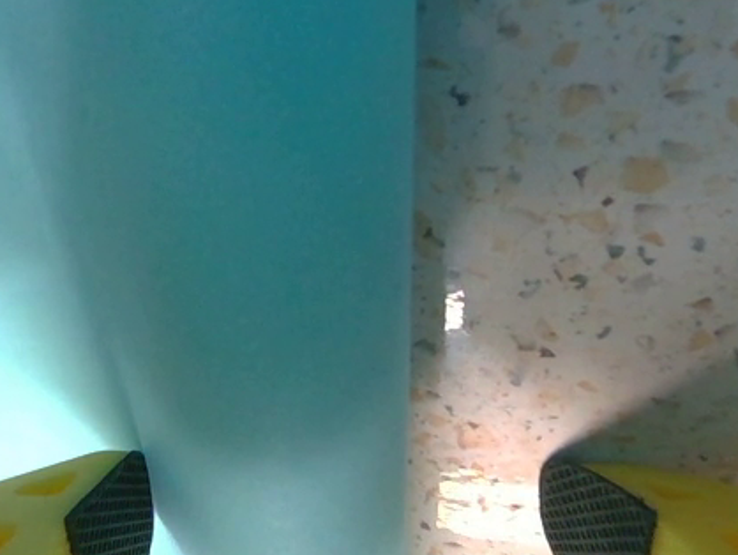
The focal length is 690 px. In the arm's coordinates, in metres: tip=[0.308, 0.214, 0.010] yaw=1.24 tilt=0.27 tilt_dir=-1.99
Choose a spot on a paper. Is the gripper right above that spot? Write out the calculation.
Paper: pixel (136, 115)
Where the gripper would land: (363, 476)
Gap right in the picture ~ -0.025 m
Gap up in the picture ~ 0.049 m
Picture right, in the arm's axes = (cos(yaw), sin(yaw)) = (cos(1.24), sin(1.24)) = (0.325, 0.946)
Picture up, in the arm's axes = (-sin(yaw), cos(yaw)) = (-0.946, 0.325)
Move = gap right * picture right + gap up * picture up = -0.025 * (0.325, 0.946) + 0.049 * (-0.946, 0.325) = (-0.054, -0.008) m
Target = tip + move = (0.308, 0.214) + (-0.054, -0.008) = (0.254, 0.206) m
Length of the move = sqrt((-0.054)**2 + (-0.008)**2) = 0.055 m
Lined up (within 0.02 m)? 0.055 >= 0.02, so no
